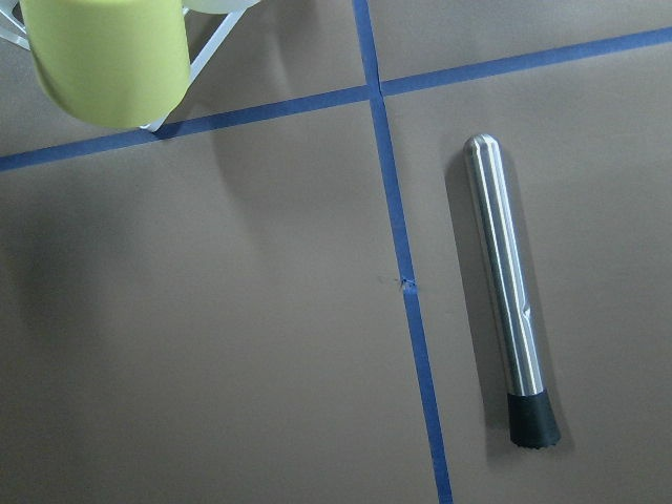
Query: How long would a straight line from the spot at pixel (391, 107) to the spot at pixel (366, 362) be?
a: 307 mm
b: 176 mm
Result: b
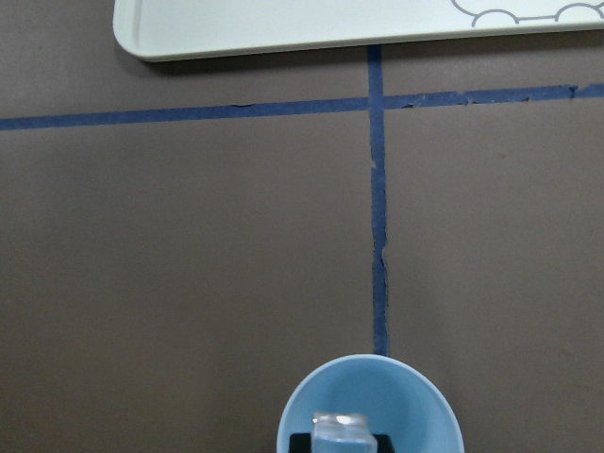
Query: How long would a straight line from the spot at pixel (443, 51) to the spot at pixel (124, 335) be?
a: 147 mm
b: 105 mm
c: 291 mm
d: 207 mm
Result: c
